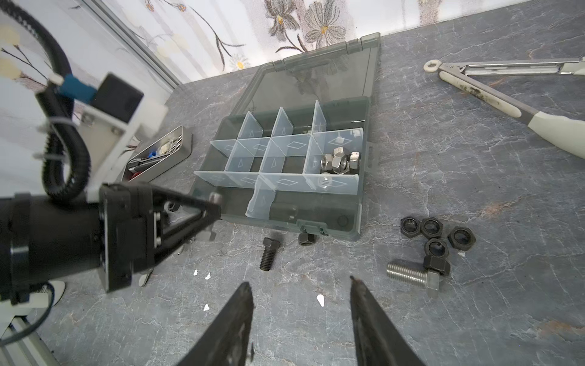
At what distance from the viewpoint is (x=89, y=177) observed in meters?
0.147

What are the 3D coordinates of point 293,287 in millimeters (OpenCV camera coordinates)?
(-9, 138, 272)

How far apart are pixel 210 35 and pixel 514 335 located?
781mm

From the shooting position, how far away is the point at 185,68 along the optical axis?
2.342ft

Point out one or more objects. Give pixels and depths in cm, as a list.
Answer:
- black screw [269,253]: 29.1 cm

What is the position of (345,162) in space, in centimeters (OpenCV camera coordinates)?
(6.6, -1.8, 30.0)

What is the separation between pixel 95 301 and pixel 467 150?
69.0 centimetres

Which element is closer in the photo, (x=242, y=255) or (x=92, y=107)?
(x=92, y=107)

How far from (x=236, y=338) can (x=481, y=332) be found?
9.27 inches

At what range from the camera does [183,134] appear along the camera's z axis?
51.9cm

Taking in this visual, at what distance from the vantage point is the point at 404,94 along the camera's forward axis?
1.124 feet

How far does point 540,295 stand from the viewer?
18.5 cm

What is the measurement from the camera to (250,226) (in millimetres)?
341

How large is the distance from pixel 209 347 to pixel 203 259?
0.334 metres

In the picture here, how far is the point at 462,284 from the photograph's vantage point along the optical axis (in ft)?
0.685

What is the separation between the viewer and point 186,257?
1.206 feet

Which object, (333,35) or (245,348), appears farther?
(333,35)

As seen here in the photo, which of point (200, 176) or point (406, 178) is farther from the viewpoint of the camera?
point (200, 176)
